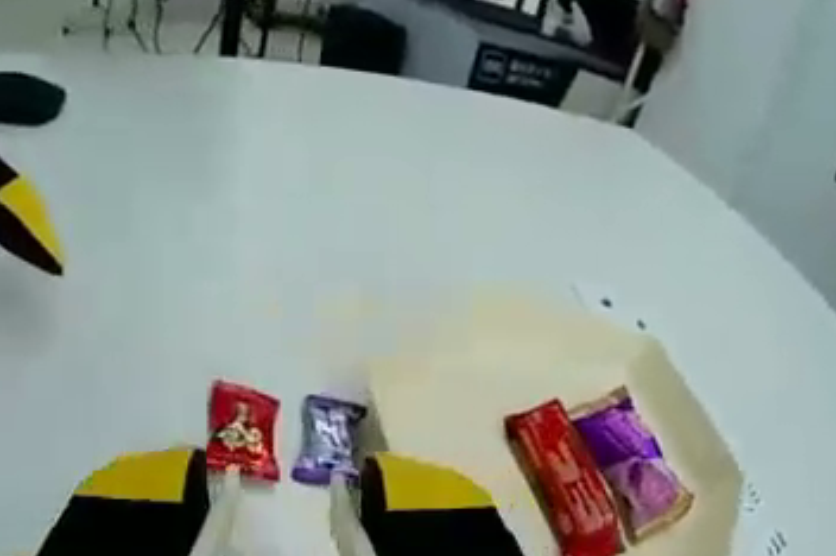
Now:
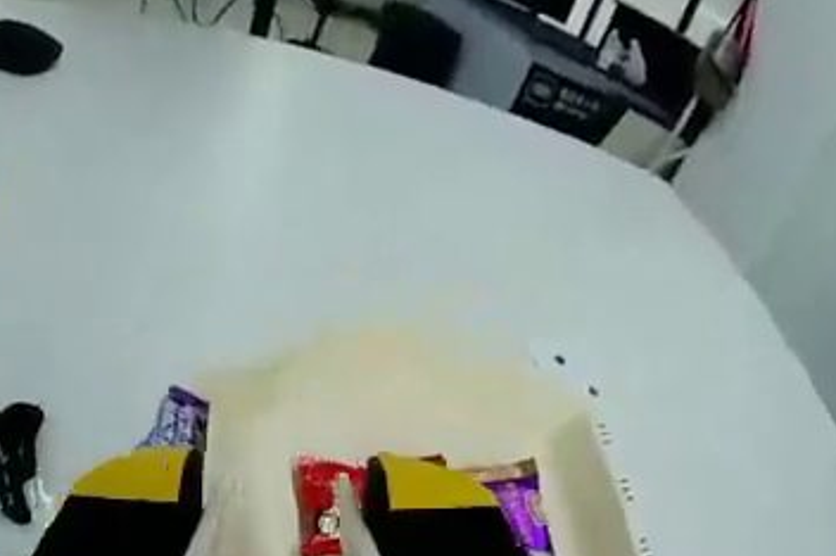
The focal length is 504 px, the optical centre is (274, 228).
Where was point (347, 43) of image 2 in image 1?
[296, 53]
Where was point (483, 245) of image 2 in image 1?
[509, 216]
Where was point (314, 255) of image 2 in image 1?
[375, 251]
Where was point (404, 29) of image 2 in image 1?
[351, 30]
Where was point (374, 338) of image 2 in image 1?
[463, 312]
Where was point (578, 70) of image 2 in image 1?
[525, 40]
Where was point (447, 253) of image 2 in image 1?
[483, 228]
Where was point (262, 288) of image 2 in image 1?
[343, 290]
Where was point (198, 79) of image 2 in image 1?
[201, 105]
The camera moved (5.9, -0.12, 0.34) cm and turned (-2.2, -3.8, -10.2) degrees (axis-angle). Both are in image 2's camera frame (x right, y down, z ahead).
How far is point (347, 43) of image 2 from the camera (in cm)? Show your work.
In image 1: (296, 53)
Lens distortion: too large to triangulate
Depth by eye ~ 314.2 cm
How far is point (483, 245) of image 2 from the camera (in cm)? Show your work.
In image 1: (509, 216)
Lens distortion: too large to triangulate
Depth by eye ~ 37.8 cm
